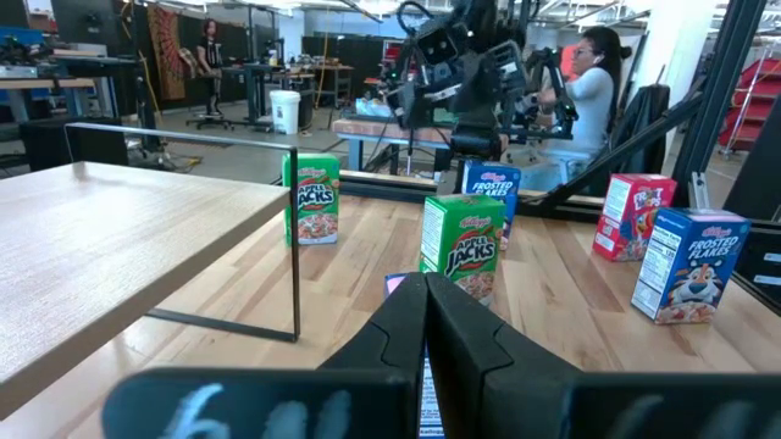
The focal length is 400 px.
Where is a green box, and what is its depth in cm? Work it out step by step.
Pixel: (461, 217)
Opposite edges: (421, 241), (497, 251)
Size in pixels = √((497 - 421)² + (251 - 241)²) = 77 px
True size ≈ 8.1 cm
Depth = focal length × true size / size in pixels = 400 × 8.1 / 77 = 42.1 cm
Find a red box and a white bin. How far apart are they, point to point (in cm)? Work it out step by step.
Red box: at (638, 190), depth ≈ 53.9 cm
White bin: at (286, 98), depth ≈ 478.8 cm
Difference across the image ≈ 220.5 cm
Depth difference = 478.8 - 53.9 = 424.9 cm
Straight-line distance = √(difference across the image² + depth difference²) = √(220.5² + 424.9²) = 478.7 cm
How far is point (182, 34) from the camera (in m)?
4.55
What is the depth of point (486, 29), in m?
0.52
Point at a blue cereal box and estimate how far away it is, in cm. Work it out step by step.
Pixel: (698, 237)
Opposite edges: (670, 322), (707, 210)
Size in pixels = √((707 - 670)² + (322 - 210)²) = 118 px
True size ≈ 12.6 cm
Depth = focal length × true size / size in pixels = 400 × 12.6 / 118 = 42.7 cm
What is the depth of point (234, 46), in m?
4.80
